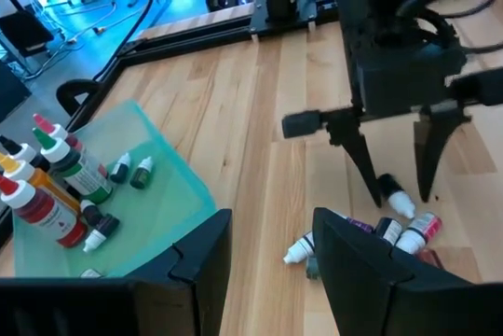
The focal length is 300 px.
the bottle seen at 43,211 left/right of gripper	Left
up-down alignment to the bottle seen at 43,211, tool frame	9.4 cm down
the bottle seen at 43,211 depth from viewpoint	31.9 cm
